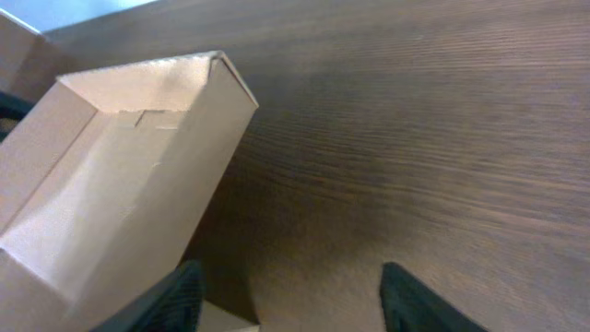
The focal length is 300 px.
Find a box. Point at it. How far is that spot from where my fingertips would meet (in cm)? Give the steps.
Where the fingertips would meet: pixel (291, 274), depth ≈ 9.5 cm
Box: pixel (117, 151), depth ≈ 21.8 cm
Forward = object depth − fingertip depth = 21.8 − 9.5 = 12.3 cm
Right of the fingertips ≈ -12.8 cm
Down from the fingertips ≈ -4.5 cm
Straight-line distance = √(forward² + right² + down²) = √(12.3² + (-12.8)² + (-4.5)²) = 18.3 cm
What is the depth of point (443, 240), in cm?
16.9
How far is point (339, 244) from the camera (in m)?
0.20
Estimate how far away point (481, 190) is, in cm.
16.8
